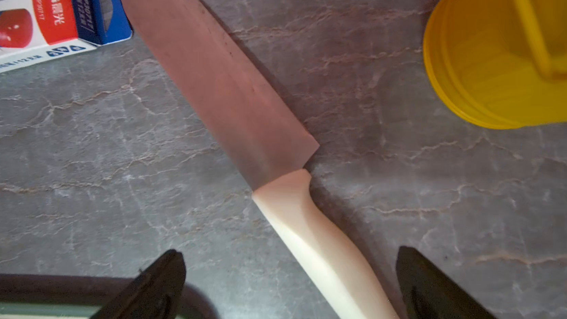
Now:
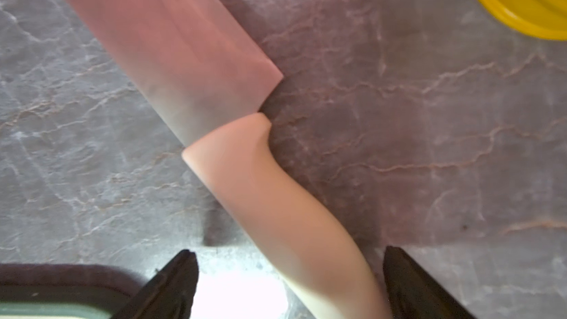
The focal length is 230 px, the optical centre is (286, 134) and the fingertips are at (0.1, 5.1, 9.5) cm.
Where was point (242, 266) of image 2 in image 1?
[282, 284]
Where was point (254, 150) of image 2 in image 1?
[302, 193]
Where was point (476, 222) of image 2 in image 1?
[454, 254]
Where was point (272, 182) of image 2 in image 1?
[313, 216]
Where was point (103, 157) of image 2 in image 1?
[187, 195]
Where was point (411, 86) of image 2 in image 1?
[402, 154]
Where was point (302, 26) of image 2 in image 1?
[330, 112]
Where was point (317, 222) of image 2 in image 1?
[343, 247]
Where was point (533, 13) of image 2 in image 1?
[475, 114]
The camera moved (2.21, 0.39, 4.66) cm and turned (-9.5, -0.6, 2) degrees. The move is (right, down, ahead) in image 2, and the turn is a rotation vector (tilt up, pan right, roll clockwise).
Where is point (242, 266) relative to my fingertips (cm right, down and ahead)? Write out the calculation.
In image 1: (282, 284)
Lens distortion: small
Without the rotation = (282, 284) rotated by (9.5, 0.6, -2) degrees = (289, 235)
Parallax in x = 289 − 242 = 47 px
Pixels from centre = 289 − 286 = 3 px
Depth = (focal length × move right − pixels from centre × move ahead) ÷ parallax = (230 × 2.21 − 3 × 4.66) ÷ 47 = (508.3 − 13.98) ÷ 47 = 494.32 ÷ 47 = 10.5 cm
Right of the camera ≈ -2.0 cm
Down from the camera ≈ 5.6 cm
Offset = (right, down, depth) − fingertips = (-2.0, 5.6, 10.5) − (0.1, 5.1, 9.5) = (-2.1, 0.5, 1.0) cm
Between the fingers? maybe
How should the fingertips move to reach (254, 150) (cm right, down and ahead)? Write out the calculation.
In image 1: (302, 193)
Lens distortion: small
Without the rotation = (302, 193) rotated by (9.5, 0.6, -2) degrees = (305, 153)
Parallax in x = 305 − 254 = 51 px
Pixels from centre = 305 − 286 = 19 px
Depth = (focal length × move right − pixels from centre × move ahead) ÷ parallax = (230 × 2.21 − 19 × 4.66) ÷ 51 = (508.3 − 88.54) ÷ 51 = 419.76 ÷ 51 = 8.2 cm
Right of the camera = (x − centre x) × depth ÷ focal length = (254 − 286) × 8.2 ÷ 230 = -1.1 cm
Down from the camera = (y − centre y) × depth ÷ focal length = (150 − 134) × 8.2 ÷ 230 = 0.6 cm
Offset = (right, down, depth) − fingertips = (-1.1, 0.6, 8.2) − (0.1, 5.1, 9.5) = (-1.2, -4.5, -1.3) cm
Between the fingers? no
